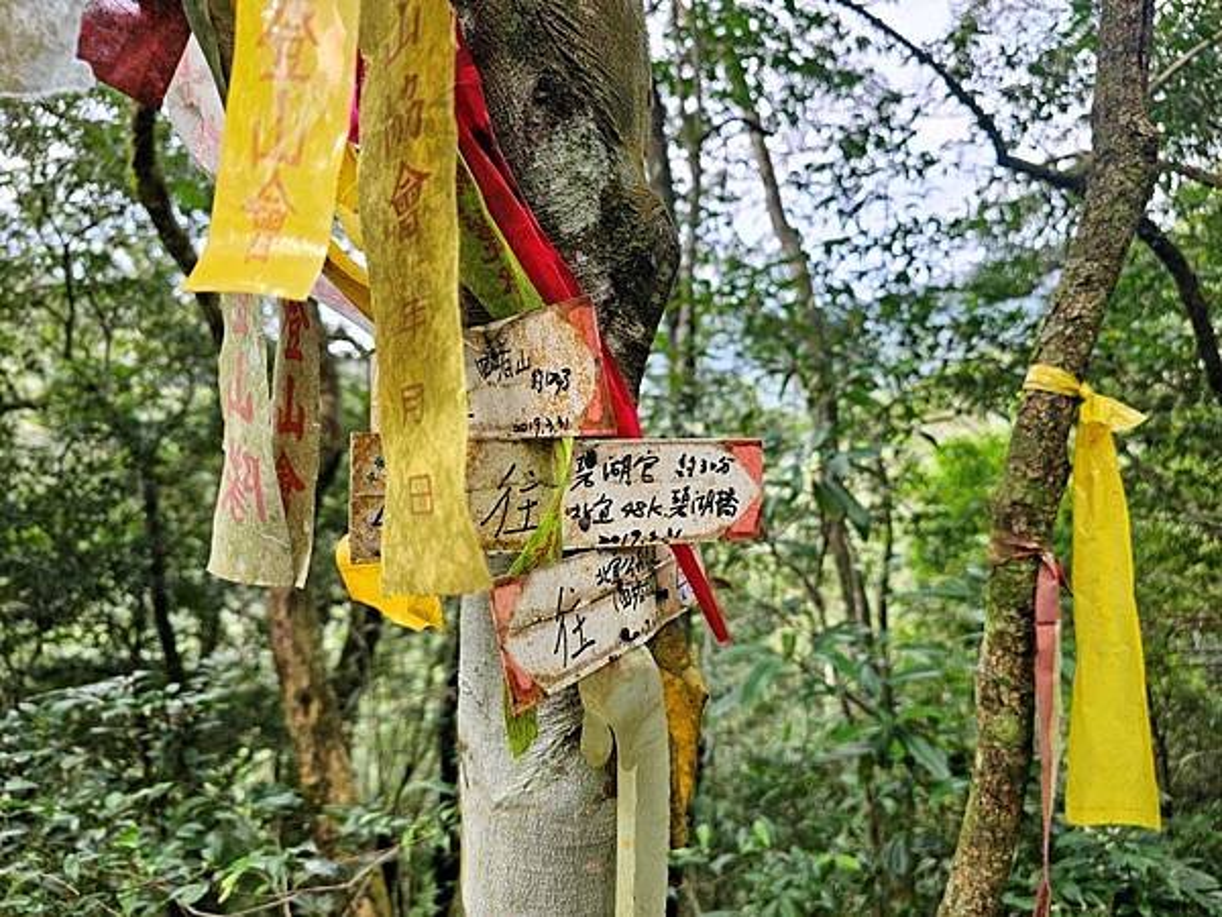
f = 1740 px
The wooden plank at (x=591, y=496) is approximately 0.06m in width.
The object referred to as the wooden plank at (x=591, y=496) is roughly 0.25m long.
